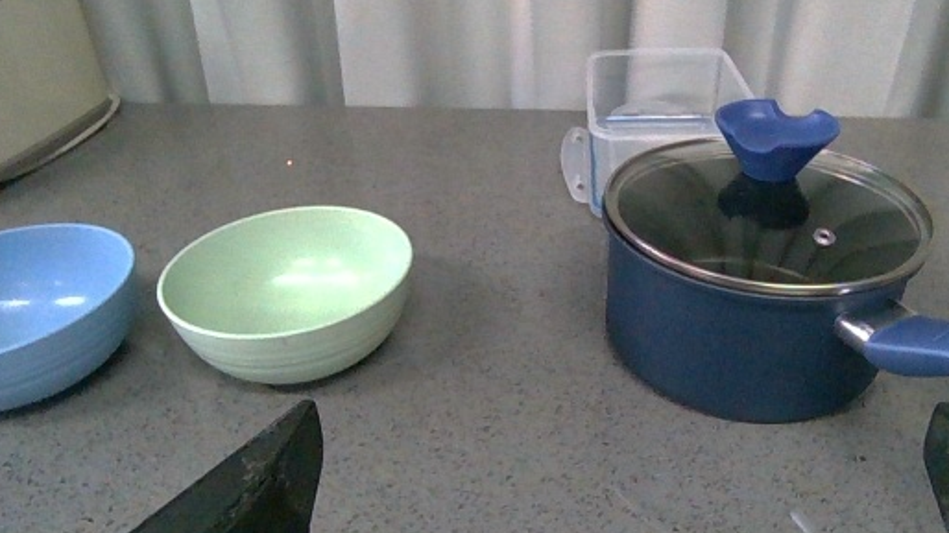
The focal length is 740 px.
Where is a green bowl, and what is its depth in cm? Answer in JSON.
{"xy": [279, 297], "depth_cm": 44.7}
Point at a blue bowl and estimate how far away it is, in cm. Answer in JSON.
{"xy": [45, 292], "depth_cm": 43.6}
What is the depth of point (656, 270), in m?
0.343
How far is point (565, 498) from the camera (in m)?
0.330
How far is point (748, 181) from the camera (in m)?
0.374
